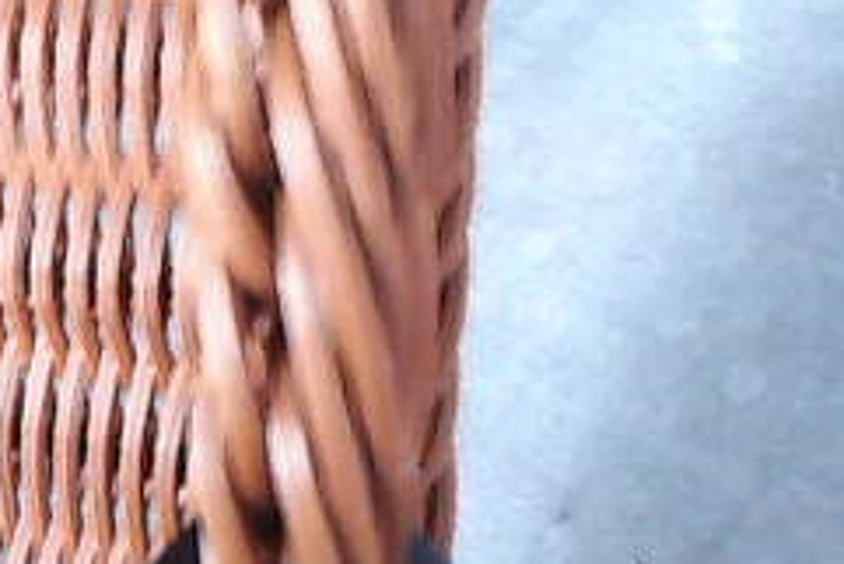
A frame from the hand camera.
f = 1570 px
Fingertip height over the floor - 28.7 cm.
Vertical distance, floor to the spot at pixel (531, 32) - 0.0 cm.
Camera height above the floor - 41.0 cm.
